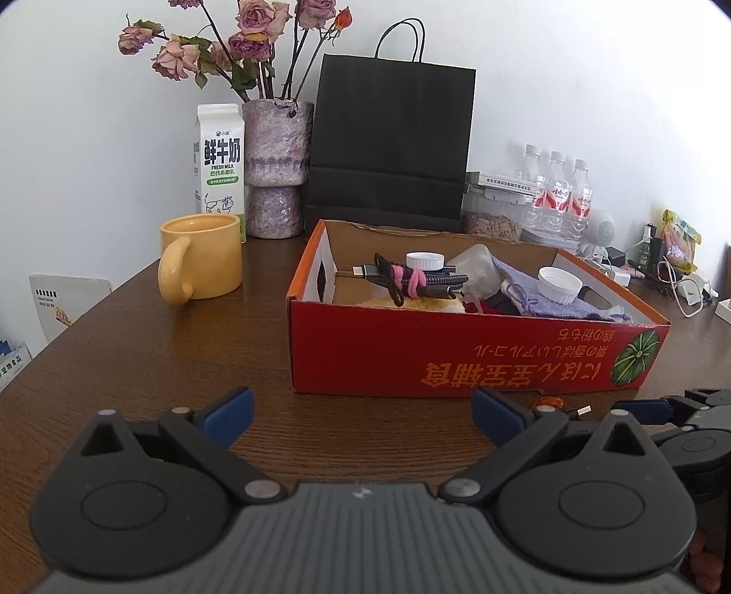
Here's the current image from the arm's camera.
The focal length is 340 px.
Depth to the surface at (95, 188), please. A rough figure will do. 24 inches
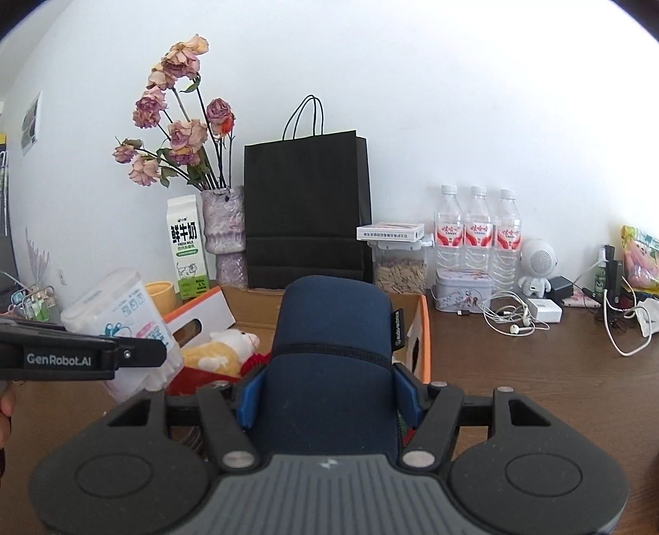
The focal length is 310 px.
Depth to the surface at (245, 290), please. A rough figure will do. 19 inches
